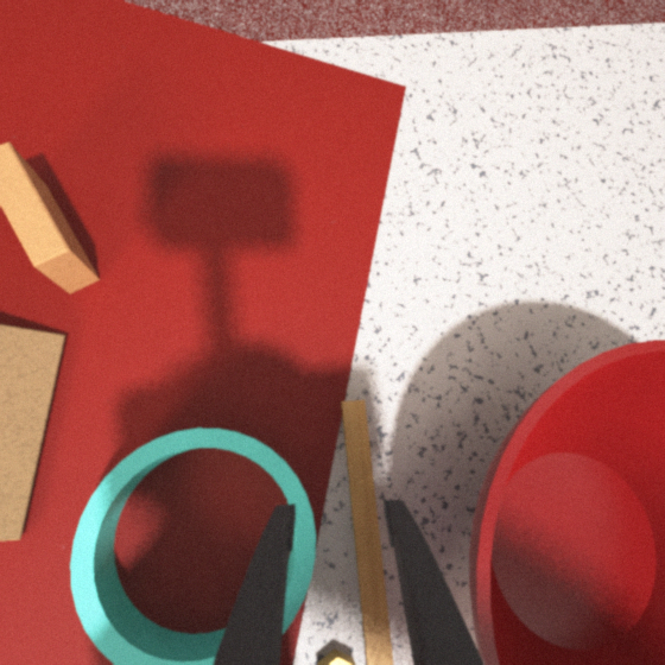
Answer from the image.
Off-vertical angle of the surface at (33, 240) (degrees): 90
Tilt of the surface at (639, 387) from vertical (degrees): 27
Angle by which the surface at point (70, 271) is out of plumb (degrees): 0
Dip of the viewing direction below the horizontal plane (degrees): 74
